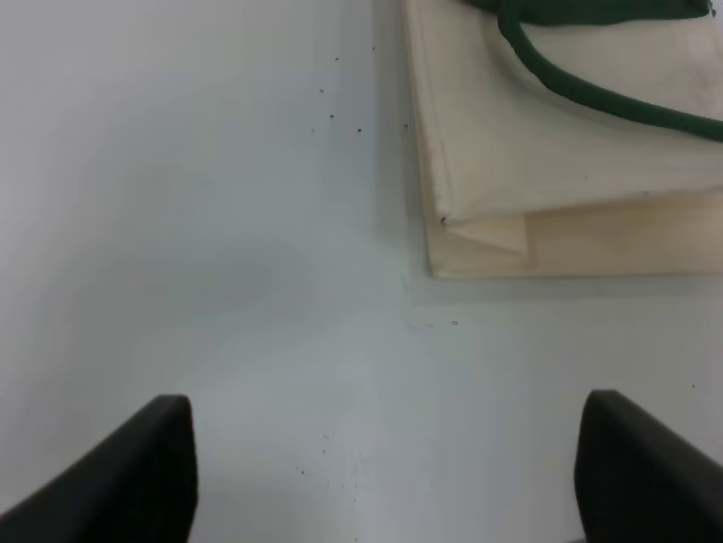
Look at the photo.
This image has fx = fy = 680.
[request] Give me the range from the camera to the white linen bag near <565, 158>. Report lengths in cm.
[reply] The camera is 35.7 cm from the white linen bag near <565, 158>.
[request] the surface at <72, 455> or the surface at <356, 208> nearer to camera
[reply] The closer one is the surface at <72, 455>.
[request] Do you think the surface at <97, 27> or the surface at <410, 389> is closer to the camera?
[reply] The surface at <410, 389> is closest.
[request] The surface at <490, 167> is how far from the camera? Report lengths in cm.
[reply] Looks like 35.2 cm.
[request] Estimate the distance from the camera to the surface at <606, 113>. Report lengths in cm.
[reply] Looks like 37.6 cm.
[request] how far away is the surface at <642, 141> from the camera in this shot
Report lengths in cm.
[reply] Maybe 36.6 cm.
